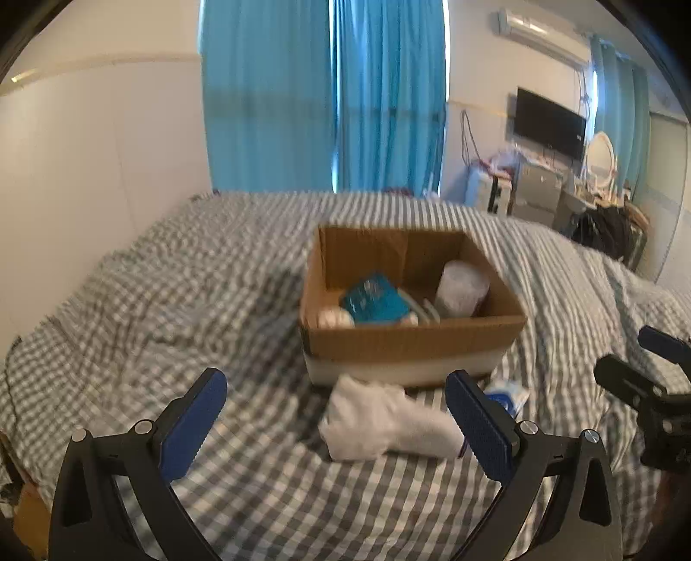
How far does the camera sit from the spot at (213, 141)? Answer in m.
0.742 metres
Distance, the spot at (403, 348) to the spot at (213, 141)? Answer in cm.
91.9 centimetres
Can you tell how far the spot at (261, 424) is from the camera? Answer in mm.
218 millimetres
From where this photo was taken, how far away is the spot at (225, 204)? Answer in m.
0.629 metres
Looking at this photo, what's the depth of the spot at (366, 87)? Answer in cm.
163.7 centimetres
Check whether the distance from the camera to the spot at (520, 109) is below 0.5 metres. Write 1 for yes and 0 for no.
0
